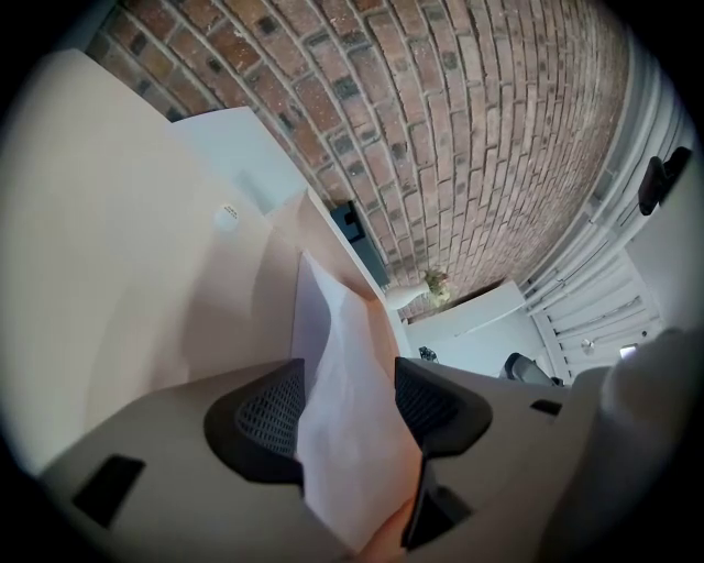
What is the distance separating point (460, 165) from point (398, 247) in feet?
1.214

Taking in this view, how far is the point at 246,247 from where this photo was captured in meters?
0.119

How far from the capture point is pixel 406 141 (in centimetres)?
31.9

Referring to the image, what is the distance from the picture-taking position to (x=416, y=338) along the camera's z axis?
1587 millimetres

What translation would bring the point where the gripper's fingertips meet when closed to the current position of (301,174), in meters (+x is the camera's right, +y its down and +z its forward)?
(-0.120, -0.294, 0.235)

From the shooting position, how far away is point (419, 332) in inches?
62.34

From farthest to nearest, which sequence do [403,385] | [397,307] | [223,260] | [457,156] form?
[397,307]
[457,156]
[223,260]
[403,385]

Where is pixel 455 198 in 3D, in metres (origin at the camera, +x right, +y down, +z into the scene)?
(0.367, -0.273, 0.487)

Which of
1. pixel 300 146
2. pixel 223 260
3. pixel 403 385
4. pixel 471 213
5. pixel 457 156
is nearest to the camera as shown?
pixel 403 385

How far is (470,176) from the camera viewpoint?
16.39 inches

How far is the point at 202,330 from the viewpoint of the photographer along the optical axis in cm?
7.0

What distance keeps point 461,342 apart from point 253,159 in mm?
2246

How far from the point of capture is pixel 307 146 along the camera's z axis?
29.8cm

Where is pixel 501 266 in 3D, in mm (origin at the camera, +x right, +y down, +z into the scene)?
(1260, -87, 1103)

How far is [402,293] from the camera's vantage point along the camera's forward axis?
2.453 feet

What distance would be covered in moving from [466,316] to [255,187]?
1.869 metres

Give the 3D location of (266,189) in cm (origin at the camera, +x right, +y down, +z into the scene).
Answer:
(-10.8, -11.4, 18.9)

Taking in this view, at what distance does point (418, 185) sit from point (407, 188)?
3.6 centimetres

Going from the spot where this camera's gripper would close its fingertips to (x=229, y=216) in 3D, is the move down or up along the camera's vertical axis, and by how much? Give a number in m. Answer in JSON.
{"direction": "up", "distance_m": 0.102}

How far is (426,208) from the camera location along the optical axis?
0.508 metres

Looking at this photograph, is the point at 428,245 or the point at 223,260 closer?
the point at 223,260

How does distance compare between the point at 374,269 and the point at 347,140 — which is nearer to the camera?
the point at 347,140

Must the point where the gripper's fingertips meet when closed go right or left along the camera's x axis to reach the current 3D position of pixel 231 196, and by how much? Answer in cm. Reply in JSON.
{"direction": "left", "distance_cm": 11.0}

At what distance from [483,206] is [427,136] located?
413 mm

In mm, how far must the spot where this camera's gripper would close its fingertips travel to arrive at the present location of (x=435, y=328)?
1729

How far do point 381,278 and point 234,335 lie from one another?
1.489ft

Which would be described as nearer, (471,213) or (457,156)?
(457,156)
